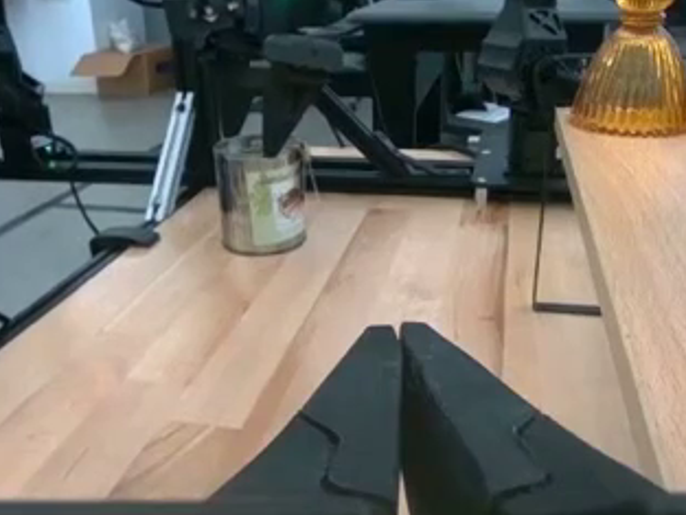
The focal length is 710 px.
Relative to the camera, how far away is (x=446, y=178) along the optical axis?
756 mm

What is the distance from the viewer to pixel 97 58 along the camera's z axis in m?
5.512

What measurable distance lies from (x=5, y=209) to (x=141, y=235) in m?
3.049

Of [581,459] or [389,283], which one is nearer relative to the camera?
[581,459]

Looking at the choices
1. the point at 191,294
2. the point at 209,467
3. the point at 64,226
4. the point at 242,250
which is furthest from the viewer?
the point at 64,226

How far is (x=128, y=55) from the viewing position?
5.555m

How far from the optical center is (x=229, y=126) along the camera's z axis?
2.105 feet

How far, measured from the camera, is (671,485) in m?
0.142

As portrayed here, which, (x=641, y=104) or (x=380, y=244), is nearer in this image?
(x=641, y=104)

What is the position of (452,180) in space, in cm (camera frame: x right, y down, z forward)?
(11.6, -8.2, 75.4)

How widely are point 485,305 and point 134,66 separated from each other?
560.2cm

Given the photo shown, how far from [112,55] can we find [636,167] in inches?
227.40

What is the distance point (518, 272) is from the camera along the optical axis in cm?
57.5

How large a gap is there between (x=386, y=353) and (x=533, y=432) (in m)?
0.025

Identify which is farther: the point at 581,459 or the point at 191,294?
the point at 191,294

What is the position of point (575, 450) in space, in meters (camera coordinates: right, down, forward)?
(0.022, 0.018, 0.068)

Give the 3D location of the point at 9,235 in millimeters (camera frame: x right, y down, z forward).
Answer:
(-1482, -100, 3127)

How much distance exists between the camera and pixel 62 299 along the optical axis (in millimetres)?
559

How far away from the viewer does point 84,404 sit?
0.425 meters

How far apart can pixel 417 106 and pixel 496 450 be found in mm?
1211

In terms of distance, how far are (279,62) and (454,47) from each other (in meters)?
0.711

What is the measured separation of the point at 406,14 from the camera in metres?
1.177

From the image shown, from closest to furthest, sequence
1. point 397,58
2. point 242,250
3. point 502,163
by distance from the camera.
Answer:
1. point 242,250
2. point 502,163
3. point 397,58
